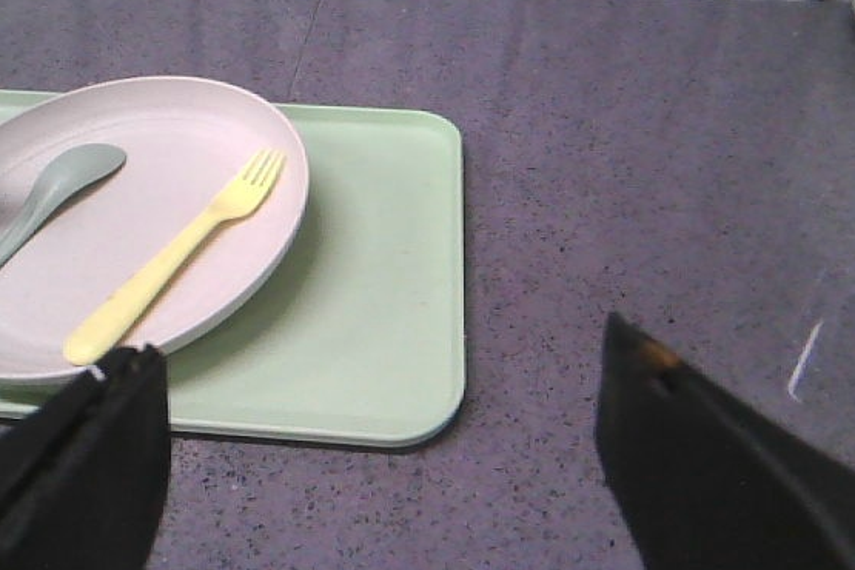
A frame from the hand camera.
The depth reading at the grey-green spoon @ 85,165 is 18.7 in.
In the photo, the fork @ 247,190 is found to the left of the gripper.
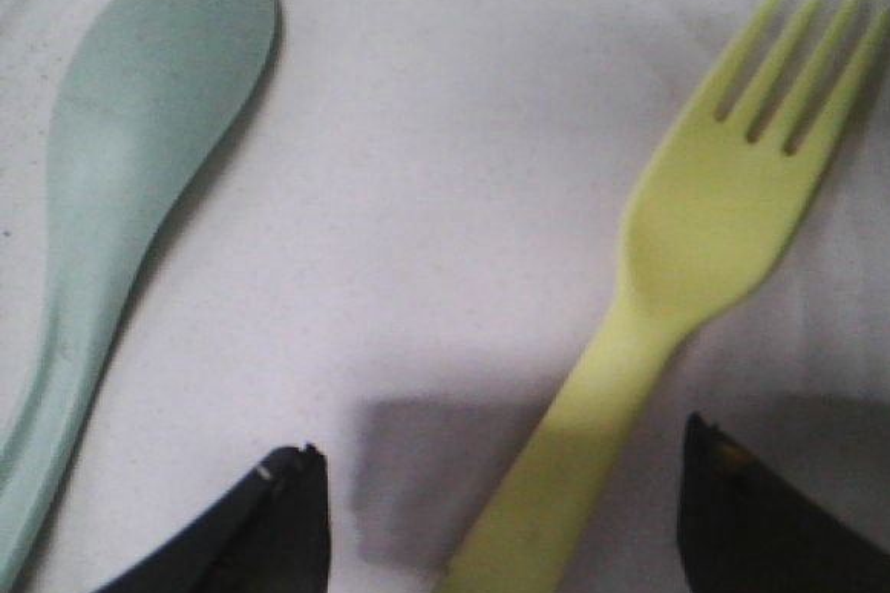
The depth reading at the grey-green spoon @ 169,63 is 5.5 in.
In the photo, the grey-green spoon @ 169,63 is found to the left of the gripper.
